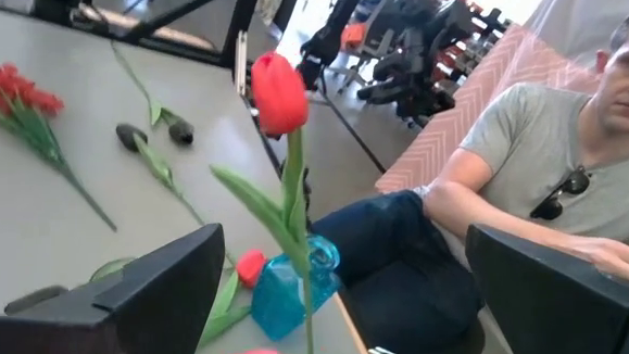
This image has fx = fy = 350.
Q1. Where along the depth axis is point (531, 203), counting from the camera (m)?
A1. 0.708 m.

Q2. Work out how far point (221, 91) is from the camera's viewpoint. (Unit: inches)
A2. 31.1 in.

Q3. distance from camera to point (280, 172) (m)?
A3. 0.664 m.

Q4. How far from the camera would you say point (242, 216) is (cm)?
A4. 52.6 cm.

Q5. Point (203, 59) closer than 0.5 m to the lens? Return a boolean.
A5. False

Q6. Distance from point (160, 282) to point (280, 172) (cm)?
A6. 59.5 cm.

